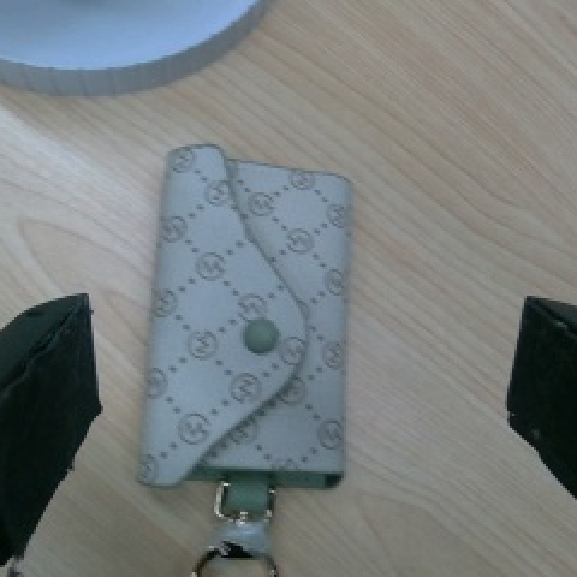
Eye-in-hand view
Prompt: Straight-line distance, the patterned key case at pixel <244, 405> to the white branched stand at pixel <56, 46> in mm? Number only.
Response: 140

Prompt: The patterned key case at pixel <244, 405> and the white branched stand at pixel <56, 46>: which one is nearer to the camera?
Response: patterned key case

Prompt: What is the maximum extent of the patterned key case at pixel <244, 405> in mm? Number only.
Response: 99

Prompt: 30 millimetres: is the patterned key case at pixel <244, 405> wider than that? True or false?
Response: True

